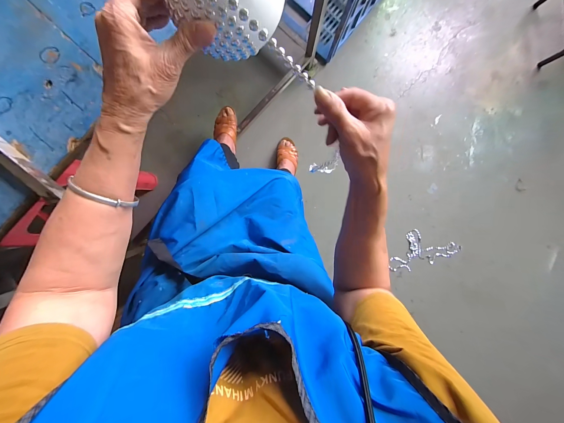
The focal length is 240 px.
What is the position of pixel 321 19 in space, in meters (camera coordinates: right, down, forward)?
(0.121, -0.586, 0.728)

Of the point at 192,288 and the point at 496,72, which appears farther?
the point at 496,72

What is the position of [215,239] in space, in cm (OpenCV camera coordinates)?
(-13.1, 5.5, 47.0)

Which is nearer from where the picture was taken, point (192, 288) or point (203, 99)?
point (192, 288)

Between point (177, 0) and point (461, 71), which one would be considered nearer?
point (177, 0)

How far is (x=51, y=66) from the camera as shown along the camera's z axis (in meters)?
0.33

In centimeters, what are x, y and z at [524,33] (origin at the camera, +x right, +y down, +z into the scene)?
(107.9, -79.0, 106.2)

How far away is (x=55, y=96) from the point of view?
1.064ft

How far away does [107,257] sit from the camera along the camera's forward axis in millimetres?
252

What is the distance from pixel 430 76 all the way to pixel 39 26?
123.2 centimetres

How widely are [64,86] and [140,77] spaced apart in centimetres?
21.7

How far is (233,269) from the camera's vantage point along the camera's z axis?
1.361ft

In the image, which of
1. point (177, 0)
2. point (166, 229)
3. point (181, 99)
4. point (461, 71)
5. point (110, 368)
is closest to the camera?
point (110, 368)

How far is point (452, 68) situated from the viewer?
1.02 m

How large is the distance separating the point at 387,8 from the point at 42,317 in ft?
4.68

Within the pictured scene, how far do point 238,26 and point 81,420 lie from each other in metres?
0.31

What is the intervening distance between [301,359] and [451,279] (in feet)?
3.73

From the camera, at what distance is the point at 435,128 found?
1.03 meters

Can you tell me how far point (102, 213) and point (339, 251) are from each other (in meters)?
0.30

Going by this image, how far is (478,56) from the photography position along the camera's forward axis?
100.3cm

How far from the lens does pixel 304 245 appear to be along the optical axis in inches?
19.67

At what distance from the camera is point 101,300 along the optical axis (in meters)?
0.26

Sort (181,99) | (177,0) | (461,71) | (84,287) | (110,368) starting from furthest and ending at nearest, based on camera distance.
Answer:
(461,71) → (181,99) → (84,287) → (177,0) → (110,368)
